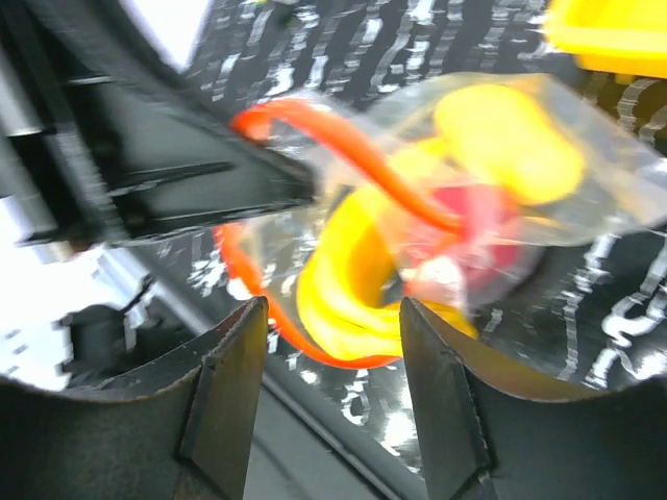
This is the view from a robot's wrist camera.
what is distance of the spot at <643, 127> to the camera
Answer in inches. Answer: 11.0 in
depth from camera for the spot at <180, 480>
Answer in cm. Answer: 6.9 cm
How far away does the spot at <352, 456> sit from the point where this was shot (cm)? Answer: 37.3 cm
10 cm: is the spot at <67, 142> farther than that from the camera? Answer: yes
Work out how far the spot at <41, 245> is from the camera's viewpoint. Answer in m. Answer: 0.143 m
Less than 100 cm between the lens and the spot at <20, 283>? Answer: yes
